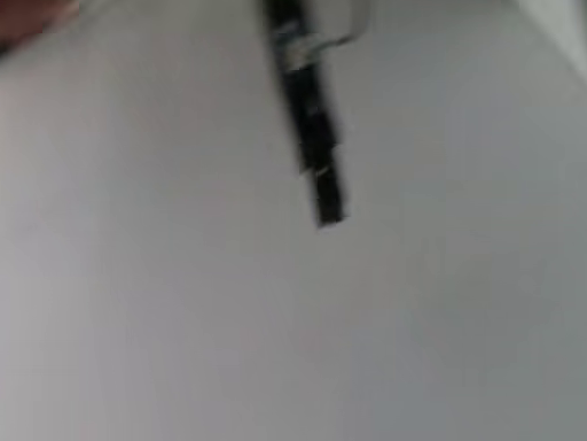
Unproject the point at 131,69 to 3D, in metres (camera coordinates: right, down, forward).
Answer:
(-0.167, -0.155, 0.726)

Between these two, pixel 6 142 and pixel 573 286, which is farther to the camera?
pixel 6 142

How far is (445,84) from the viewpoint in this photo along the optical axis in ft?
2.006

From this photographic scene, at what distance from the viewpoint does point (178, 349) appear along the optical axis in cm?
61.9

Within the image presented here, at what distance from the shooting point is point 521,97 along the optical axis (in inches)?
23.20

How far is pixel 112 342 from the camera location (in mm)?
639

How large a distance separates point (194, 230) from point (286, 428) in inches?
7.81

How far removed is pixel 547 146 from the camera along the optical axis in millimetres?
571

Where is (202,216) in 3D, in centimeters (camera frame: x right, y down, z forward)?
(-8.5, -0.4, 64.7)

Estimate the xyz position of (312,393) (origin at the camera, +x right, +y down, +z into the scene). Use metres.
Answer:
(0.016, 0.143, 0.573)

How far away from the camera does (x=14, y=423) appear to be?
63.9 cm

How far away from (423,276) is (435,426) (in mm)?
118

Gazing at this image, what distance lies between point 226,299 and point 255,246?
0.176ft

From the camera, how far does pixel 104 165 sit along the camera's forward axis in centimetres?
69.4

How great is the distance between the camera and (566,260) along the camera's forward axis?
54.1 centimetres

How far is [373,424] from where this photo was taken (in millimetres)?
550

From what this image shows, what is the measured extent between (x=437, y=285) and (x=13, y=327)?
15.83 inches

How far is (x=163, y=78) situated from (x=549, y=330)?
43.3 cm

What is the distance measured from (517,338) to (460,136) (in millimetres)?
175
